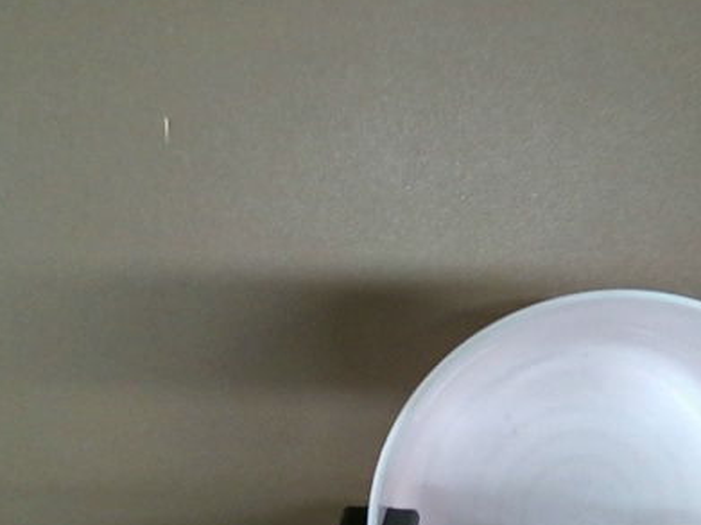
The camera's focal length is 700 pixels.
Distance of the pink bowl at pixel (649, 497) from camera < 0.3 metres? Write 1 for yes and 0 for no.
1
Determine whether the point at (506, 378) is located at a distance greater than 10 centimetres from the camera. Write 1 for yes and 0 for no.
1
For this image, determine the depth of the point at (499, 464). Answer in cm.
The range from the camera to the point at (499, 464) is 17.8 centimetres.
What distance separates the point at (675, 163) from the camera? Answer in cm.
The range from the camera to the point at (675, 163) is 17.4 centimetres.
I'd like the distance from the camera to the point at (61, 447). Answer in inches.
The point at (61, 447) appears at a camera distance of 7.6 inches.
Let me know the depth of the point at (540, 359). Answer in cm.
The camera sees the point at (540, 359) at a depth of 17.4 centimetres.
